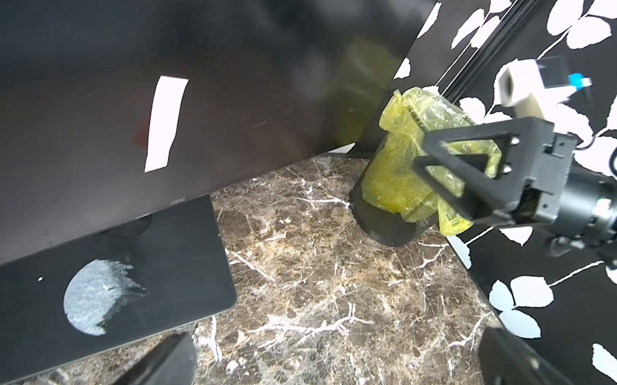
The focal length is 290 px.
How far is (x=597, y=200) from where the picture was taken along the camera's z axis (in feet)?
0.648

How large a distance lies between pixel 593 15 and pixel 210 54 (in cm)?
78.6

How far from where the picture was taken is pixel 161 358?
0.084 metres

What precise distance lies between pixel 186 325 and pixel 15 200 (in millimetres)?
260

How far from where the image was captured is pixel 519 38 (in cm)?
66.2

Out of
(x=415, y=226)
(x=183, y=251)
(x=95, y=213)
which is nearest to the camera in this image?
(x=95, y=213)

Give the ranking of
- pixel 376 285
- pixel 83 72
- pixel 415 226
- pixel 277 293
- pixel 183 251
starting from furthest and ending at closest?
1. pixel 415 226
2. pixel 376 285
3. pixel 277 293
4. pixel 183 251
5. pixel 83 72

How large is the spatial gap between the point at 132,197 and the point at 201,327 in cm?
22.7

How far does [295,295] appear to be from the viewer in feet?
1.648

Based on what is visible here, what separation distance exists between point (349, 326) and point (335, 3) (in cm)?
45.6

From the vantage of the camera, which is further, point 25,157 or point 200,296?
point 200,296

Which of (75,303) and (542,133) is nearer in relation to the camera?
(542,133)

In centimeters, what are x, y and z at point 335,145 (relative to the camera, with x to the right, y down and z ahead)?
(4.3, -7.0, 45.0)

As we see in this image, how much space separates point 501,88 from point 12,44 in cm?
34.5

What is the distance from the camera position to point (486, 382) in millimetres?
94

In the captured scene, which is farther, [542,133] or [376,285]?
[376,285]

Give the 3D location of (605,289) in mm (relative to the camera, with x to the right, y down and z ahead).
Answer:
(617, 188, 561)

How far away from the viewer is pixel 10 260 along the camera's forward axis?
247 mm

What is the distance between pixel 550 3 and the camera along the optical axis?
605mm

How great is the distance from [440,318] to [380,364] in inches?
7.65

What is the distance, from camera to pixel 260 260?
1.695ft

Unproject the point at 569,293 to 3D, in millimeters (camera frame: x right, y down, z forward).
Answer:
(586, 211, 612)

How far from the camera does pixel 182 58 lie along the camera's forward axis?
0.672 ft
